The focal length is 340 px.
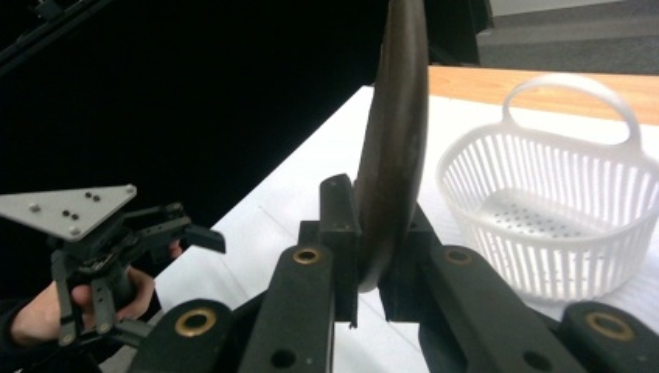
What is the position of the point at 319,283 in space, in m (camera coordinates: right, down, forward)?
(-0.002, 0.019, 0.065)

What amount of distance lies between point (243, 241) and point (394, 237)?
0.455 m

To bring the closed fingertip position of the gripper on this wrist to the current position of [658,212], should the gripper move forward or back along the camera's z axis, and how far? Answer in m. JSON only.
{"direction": "forward", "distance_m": 0.073}

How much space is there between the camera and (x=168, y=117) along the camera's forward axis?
108.0cm

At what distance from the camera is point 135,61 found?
38.53 inches

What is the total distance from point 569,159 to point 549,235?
0.247 feet

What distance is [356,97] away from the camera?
63.0 cm

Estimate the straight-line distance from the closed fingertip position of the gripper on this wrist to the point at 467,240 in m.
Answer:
0.201

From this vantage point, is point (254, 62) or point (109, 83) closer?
point (109, 83)

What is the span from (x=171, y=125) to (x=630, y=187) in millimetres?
1138

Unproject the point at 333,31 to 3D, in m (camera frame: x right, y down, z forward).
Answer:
(0.018, -0.608, 1.329)

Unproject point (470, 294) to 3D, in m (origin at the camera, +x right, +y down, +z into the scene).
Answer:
(0.026, 0.020, 0.062)

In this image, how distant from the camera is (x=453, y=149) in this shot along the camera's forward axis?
293mm

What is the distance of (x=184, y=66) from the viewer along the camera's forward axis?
3.470ft

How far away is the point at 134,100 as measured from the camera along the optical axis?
3.311 ft

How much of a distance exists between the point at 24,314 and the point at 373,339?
1.044ft

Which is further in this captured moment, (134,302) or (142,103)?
(142,103)

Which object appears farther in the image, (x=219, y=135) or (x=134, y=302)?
(x=219, y=135)

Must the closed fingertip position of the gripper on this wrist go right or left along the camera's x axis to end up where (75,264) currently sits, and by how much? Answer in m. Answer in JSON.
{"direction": "left", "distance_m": 0.213}

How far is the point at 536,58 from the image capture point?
4.678ft

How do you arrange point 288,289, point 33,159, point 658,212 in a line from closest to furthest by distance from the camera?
point 288,289 → point 658,212 → point 33,159

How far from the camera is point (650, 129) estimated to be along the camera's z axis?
0.313 meters

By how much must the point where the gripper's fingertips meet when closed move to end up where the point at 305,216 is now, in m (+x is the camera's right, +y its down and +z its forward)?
(-0.041, 0.036, 0.357)

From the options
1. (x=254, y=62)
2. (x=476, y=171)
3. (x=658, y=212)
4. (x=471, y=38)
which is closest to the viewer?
(x=658, y=212)

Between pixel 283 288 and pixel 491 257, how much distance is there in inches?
9.34

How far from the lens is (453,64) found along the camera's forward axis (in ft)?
4.715

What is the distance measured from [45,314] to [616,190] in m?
0.467
